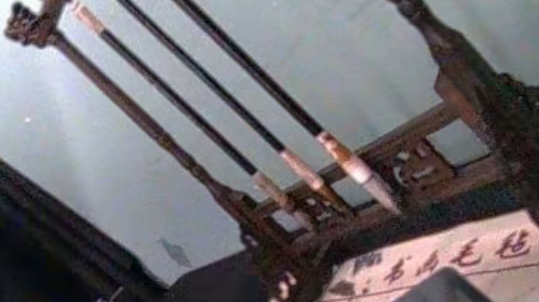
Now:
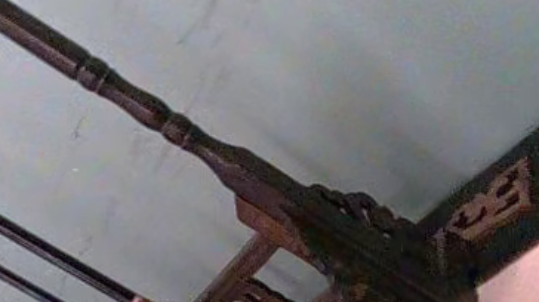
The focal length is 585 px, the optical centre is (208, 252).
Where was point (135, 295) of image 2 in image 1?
[322, 129]
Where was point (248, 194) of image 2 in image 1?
[448, 70]
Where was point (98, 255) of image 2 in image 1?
hidden
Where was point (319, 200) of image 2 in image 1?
[503, 86]
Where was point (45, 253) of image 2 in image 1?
[261, 80]
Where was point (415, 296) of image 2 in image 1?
out of view
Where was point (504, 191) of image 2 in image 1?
out of view
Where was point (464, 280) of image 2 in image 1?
out of view
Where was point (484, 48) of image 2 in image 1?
out of view
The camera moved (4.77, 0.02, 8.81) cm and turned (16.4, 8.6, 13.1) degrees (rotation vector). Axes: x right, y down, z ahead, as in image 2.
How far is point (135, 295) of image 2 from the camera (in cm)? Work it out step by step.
Same point in image 1: (322, 129)
Lens distortion: small
With the camera's turn undone = (322, 129) rotated by (-16.4, -8.6, -13.1) degrees = (221, 286)
Shift in x = 221 − 135 = 86 px
Pixels from centre = 221 − 208 = 13 px
Depth = (focal length × move right − pixels from centre × move ahead) ÷ shift = (585 × 4.77 − 13 × 8.81) ÷ 86 = (2790.45 − 114.53) ÷ 86 = 2675.92 ÷ 86 = 31.1 cm
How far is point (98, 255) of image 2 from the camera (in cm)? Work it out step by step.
Same point in image 1: hidden, so can't triangulate
Depth by eye ≈ 49.6 cm
